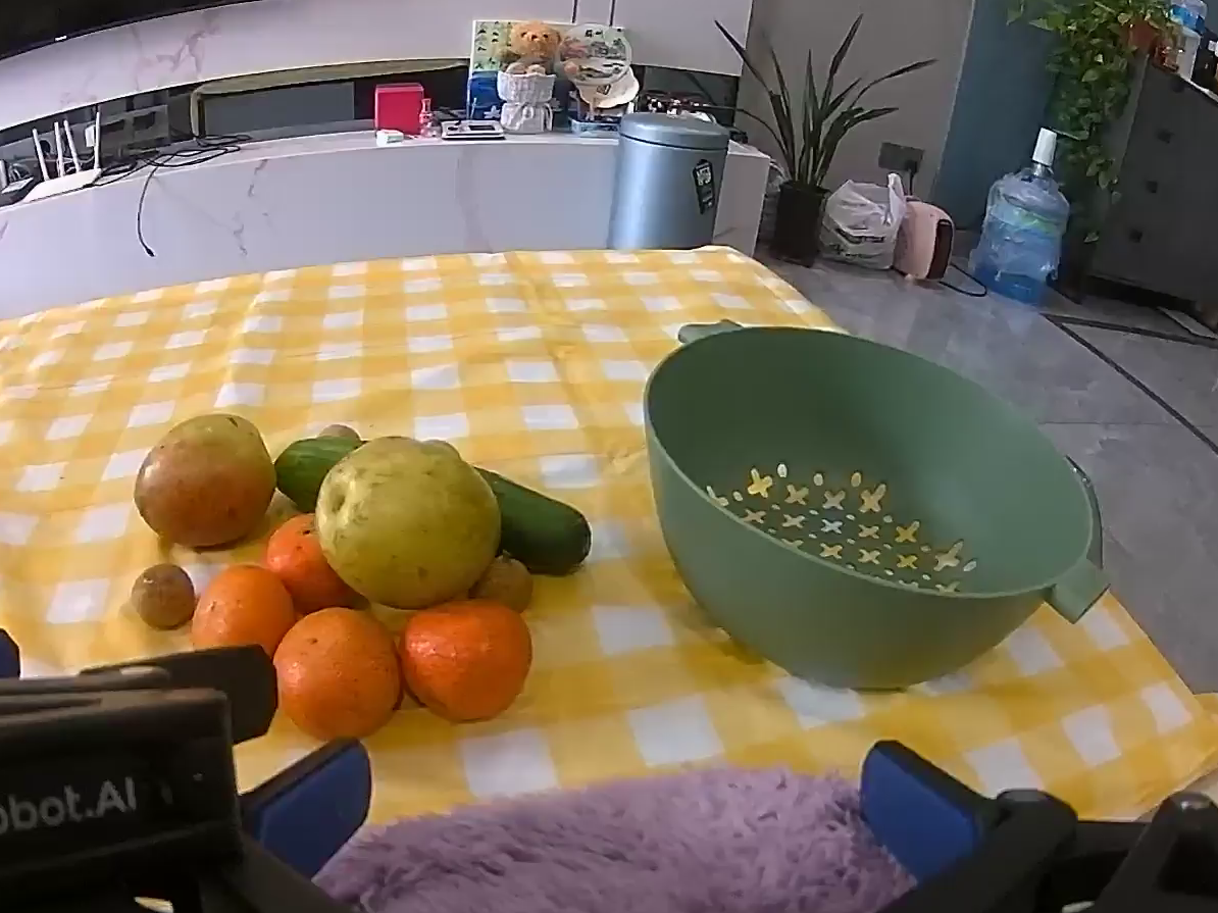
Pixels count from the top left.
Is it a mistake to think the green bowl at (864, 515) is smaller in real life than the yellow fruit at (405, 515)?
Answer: yes
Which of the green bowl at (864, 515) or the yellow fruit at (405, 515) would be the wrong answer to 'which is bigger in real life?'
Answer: the yellow fruit
